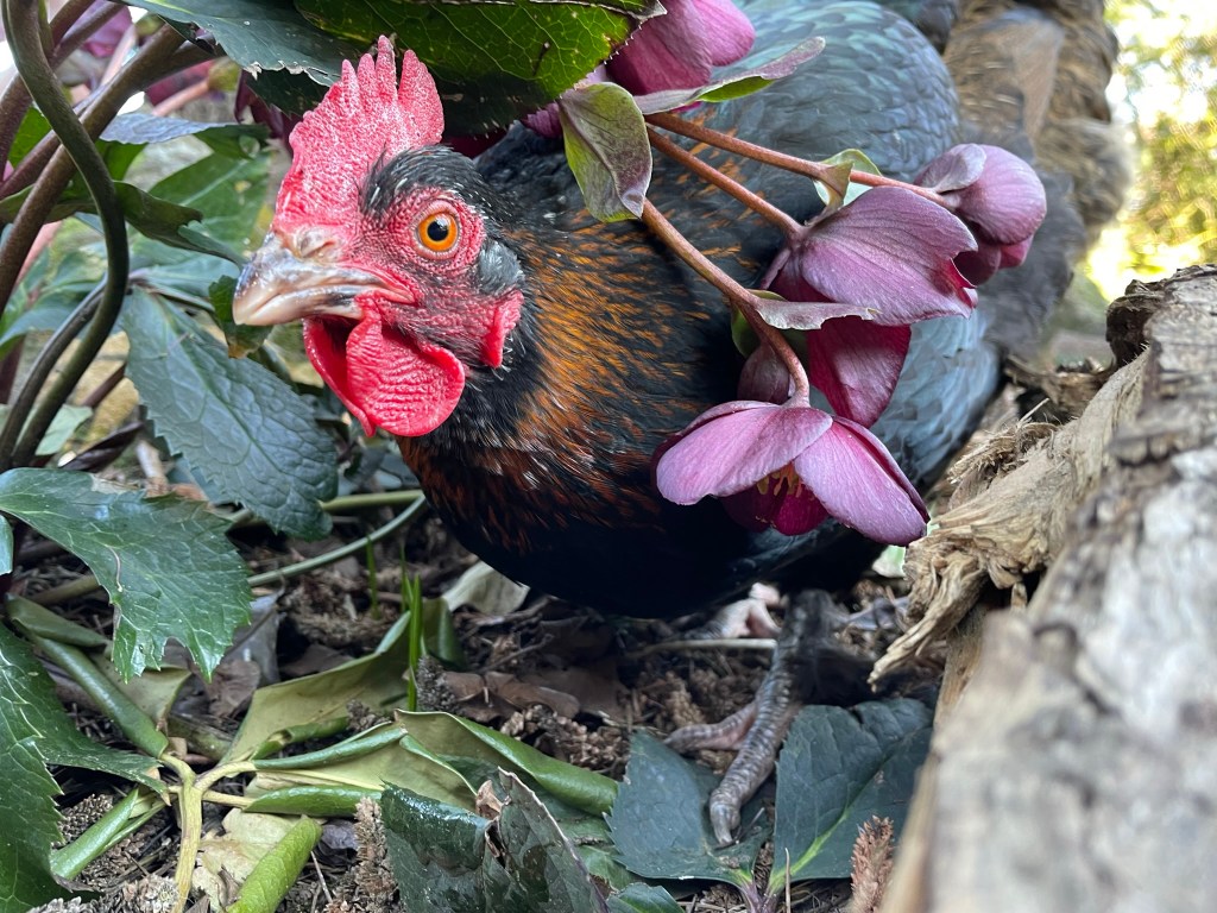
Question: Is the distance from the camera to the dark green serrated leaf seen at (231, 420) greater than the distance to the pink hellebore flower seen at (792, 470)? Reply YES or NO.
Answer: YES

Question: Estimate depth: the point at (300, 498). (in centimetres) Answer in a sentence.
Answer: It's roughly 42.1 cm from the lens.

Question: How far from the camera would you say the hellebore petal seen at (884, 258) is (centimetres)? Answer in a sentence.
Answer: The camera is 34.7 cm from the hellebore petal seen at (884, 258).

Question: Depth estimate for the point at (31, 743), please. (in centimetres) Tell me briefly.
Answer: Somewhere near 34.9 cm.

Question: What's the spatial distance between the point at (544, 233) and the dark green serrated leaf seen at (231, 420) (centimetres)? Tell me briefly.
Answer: Best guess: 11.0 cm.

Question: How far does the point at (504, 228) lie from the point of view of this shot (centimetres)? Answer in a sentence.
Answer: I'd say 36.9 cm.

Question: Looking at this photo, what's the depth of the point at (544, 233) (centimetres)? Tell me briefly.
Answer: About 37.9 cm.

